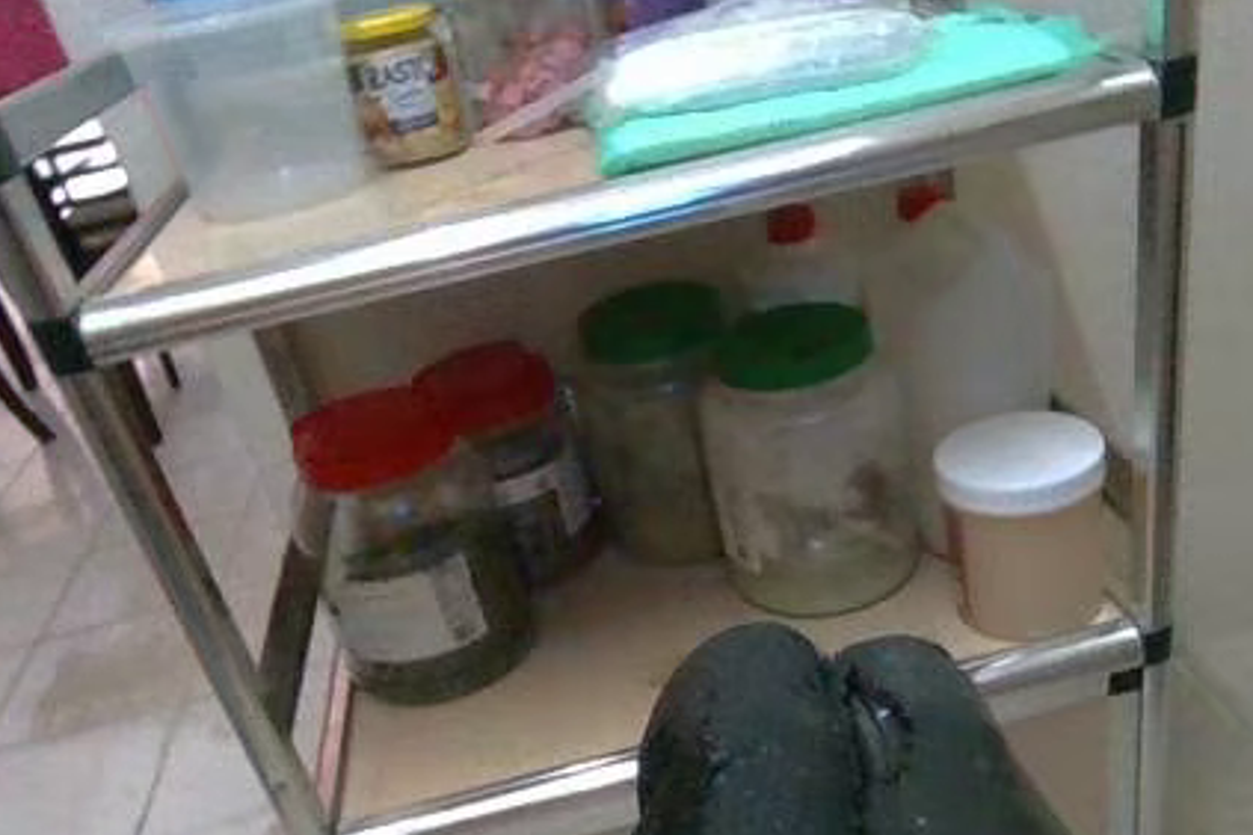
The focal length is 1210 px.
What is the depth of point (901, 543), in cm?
83.6
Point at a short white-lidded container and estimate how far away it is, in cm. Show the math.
Position in the image: (1032, 519)
Opposite edges: (1016, 412), (1027, 640)
Apparent size = √((1027 - 1016)² + (640 - 412)²) = 228 px
Physical size ≈ 14.9 cm
Distance = focal length · physical size / apparent size = 1210 · 14.9 / 228 = 79.1 cm
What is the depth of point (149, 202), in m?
0.75
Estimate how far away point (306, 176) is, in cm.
68.1
